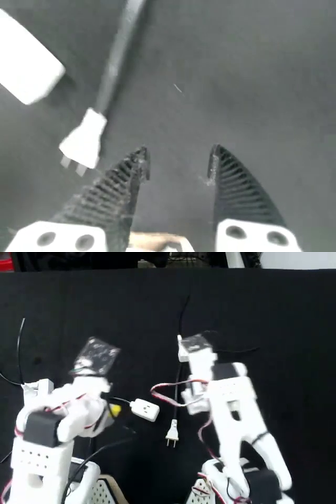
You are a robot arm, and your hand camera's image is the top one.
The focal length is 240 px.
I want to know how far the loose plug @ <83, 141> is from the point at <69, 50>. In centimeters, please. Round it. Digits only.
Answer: 6
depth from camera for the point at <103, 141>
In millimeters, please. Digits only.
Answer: 179
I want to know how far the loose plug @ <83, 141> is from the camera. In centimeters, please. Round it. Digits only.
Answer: 18
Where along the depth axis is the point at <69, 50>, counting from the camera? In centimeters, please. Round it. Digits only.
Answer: 15
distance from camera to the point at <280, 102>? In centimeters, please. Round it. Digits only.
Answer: 16
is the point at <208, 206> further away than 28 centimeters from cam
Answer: No.
